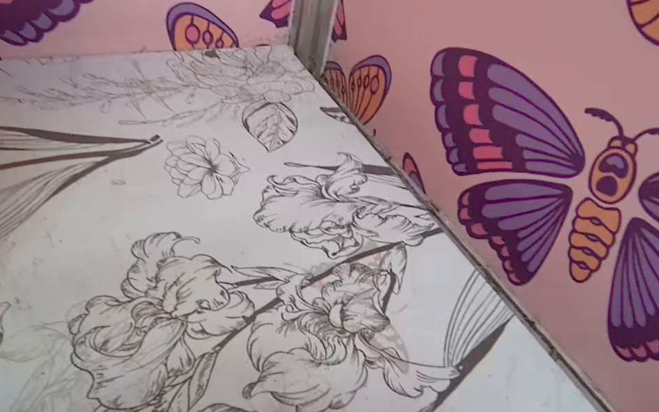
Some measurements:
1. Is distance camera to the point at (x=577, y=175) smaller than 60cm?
yes
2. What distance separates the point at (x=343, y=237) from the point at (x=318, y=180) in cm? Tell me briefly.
They're about 5.5cm apart.
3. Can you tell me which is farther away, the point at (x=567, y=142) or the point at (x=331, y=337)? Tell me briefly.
The point at (x=567, y=142) sits farther back.
